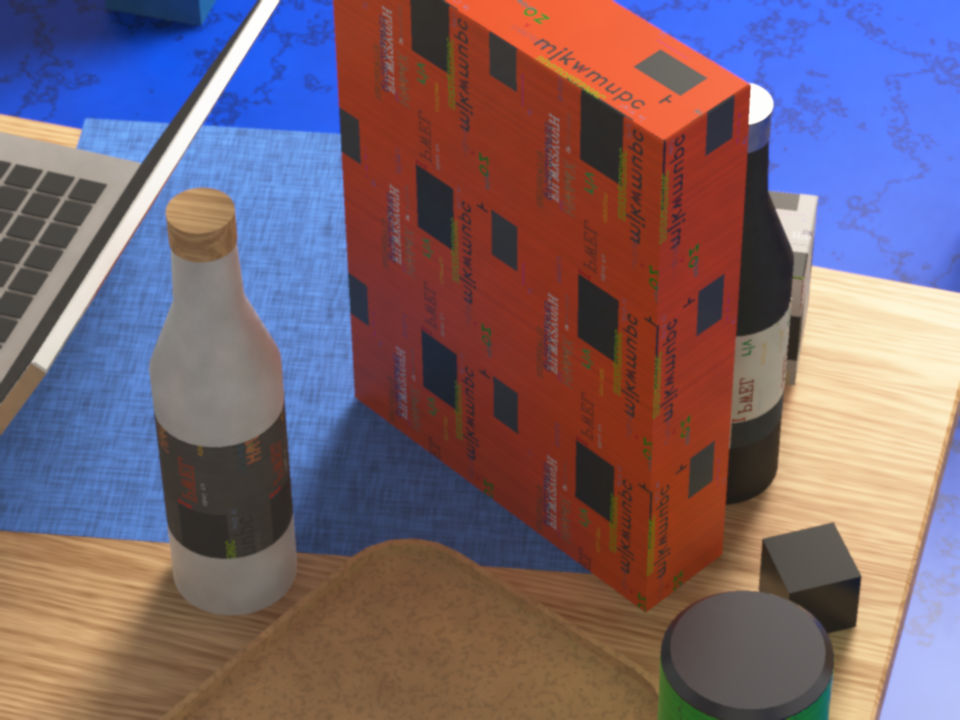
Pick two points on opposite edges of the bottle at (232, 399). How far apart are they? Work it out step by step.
True size ≈ 5.9 cm
Edges: (153, 406), (283, 396)
Apparent size = sqrt((283 - 153)^2 + (406 - 396)^2) = 130 px
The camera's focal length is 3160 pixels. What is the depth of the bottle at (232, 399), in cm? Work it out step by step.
Distance from the camera = focal length * true size / apparent size = 3160 * 5.9 / 130 = 143.4 cm
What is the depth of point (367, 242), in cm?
152.1
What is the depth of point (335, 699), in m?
1.464
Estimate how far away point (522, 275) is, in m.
1.432
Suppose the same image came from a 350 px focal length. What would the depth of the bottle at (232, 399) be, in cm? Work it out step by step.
Distance from the camera = focal length * true size / apparent size = 350 * 5.9 / 130 = 15.9 cm
